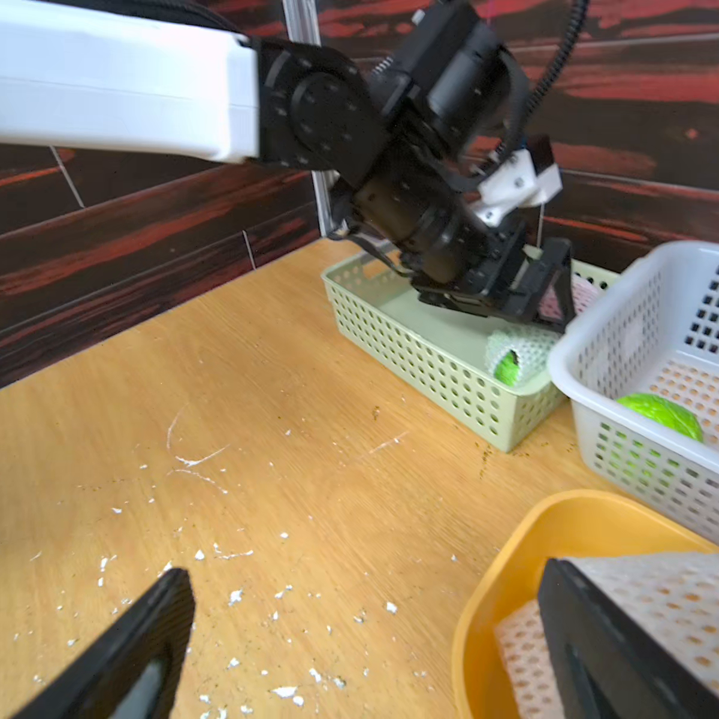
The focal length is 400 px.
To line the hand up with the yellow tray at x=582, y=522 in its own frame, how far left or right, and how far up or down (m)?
0.15 m to the right, then 0.12 m down
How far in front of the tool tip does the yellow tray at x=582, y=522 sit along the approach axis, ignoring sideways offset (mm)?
about 131 mm
